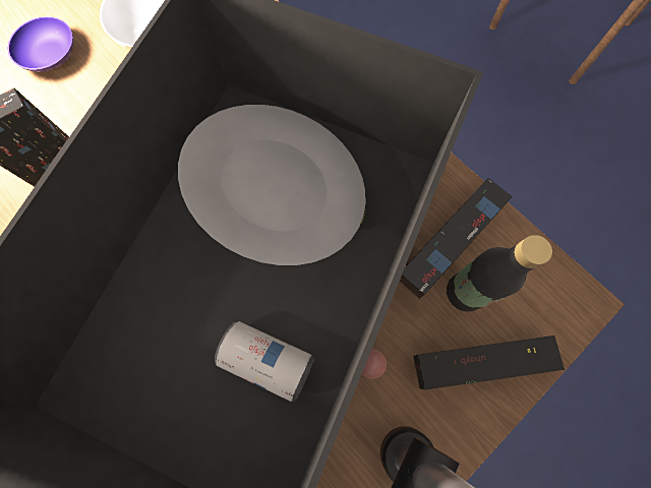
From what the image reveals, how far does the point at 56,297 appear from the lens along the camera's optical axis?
55.0cm

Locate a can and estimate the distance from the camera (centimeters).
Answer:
[263, 360], 54.7 centimeters

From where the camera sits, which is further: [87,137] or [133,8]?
[133,8]

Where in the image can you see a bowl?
[41,44]

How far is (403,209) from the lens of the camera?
67.5 centimetres

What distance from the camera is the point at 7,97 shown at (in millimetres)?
547

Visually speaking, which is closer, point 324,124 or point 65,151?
point 65,151

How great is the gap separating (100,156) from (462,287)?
49.4cm

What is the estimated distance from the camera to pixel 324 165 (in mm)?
637

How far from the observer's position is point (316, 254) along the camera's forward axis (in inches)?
21.77

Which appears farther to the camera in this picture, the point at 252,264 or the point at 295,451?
the point at 252,264

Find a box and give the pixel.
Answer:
[26, 137]

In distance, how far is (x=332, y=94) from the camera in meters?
0.643

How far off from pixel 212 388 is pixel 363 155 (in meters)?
0.434

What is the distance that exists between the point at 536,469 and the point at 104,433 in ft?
3.921

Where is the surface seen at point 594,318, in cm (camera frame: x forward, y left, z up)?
(62.3, -39.8, -11.1)

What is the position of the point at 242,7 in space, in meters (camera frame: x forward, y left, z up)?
(0.554, 0.109, 0.311)

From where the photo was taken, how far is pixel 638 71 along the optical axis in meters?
1.622

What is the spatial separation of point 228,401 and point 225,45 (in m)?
0.530

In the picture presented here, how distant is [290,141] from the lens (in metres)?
0.637

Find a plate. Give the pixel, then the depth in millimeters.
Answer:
(272,184), 593 millimeters
